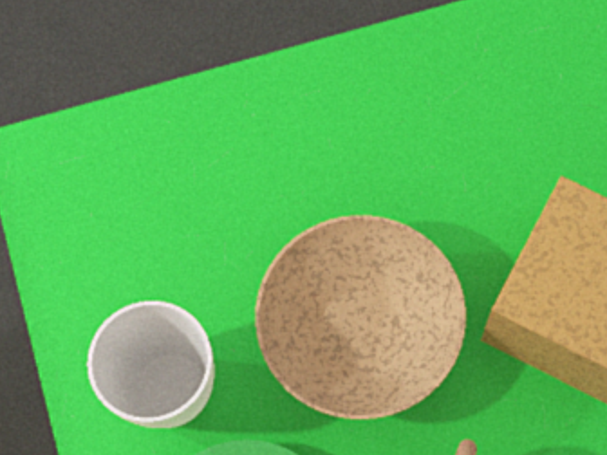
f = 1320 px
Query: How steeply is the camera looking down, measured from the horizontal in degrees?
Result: 72°.
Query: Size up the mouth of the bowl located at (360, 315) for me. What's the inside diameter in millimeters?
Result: 119mm.
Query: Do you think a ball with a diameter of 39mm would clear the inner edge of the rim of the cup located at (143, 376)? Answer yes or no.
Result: Yes.
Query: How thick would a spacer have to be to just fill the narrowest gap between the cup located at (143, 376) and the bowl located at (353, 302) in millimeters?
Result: 29mm.
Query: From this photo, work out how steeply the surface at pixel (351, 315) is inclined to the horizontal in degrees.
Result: 0°.
